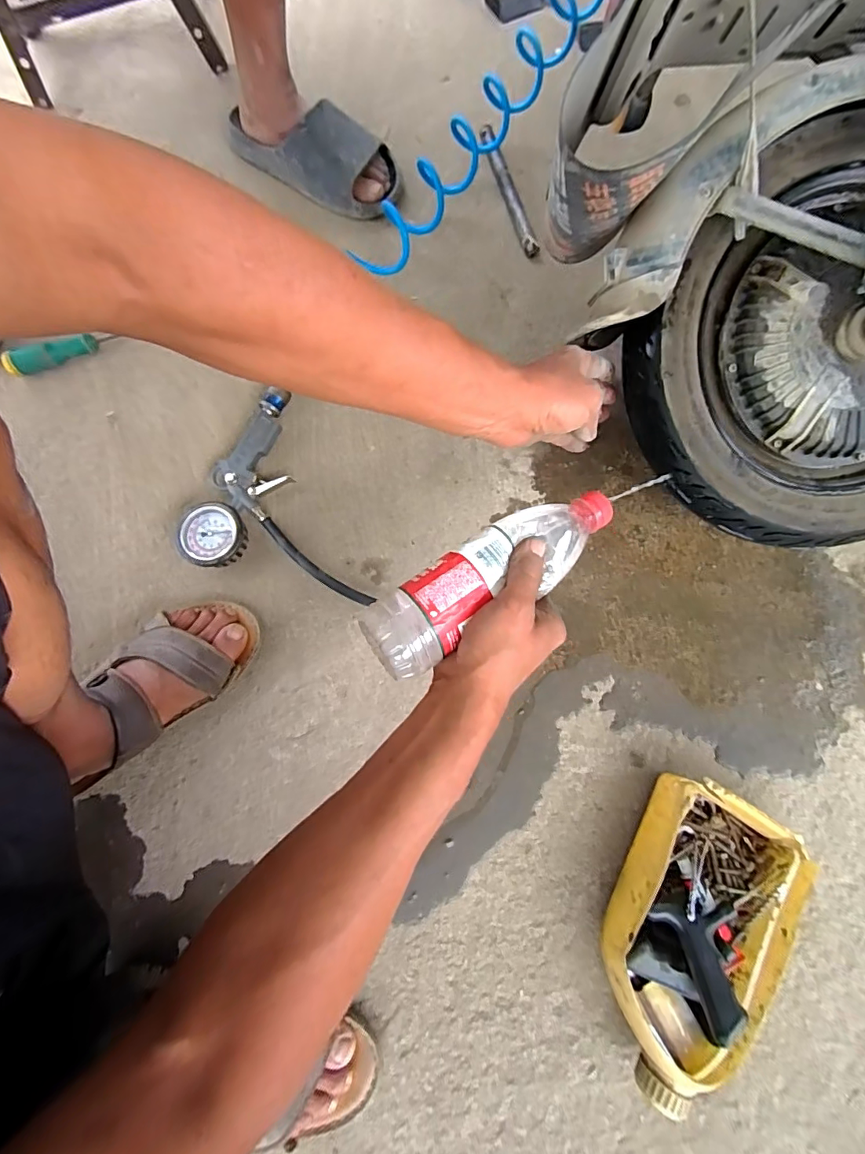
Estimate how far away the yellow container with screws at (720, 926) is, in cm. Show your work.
Endpoints: (757, 808), (644, 1096)
True size ≈ 28.2 cm
Apparent size = √((757 - 644)² + (1096 - 808)²) = 309 px
Focal length ≈ 480 px
Depth = focal length · true size / apparent size = 480 · 28.2 / 309 = 43.8 cm
